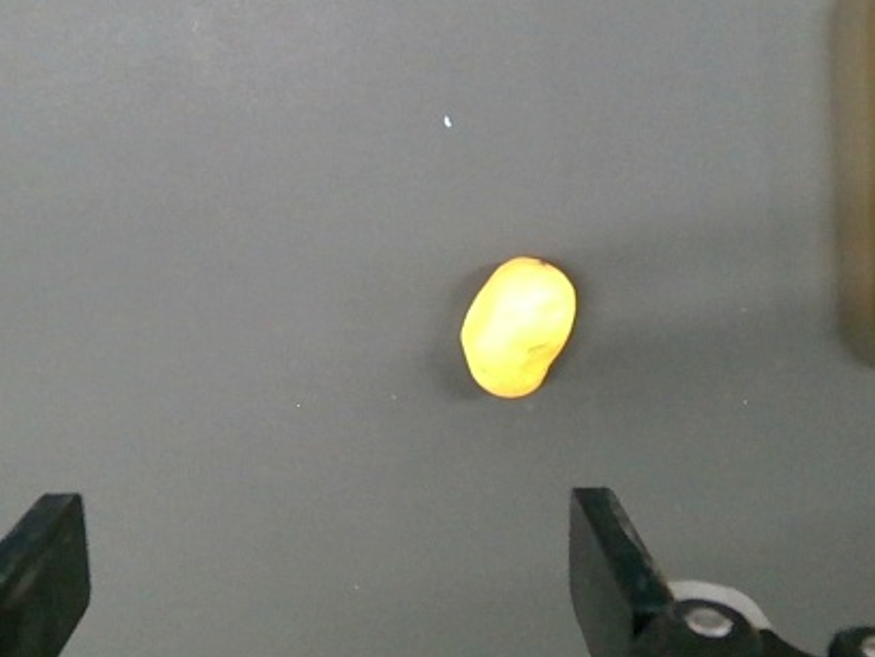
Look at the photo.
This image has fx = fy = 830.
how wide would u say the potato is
My estimate is 0.063 m.
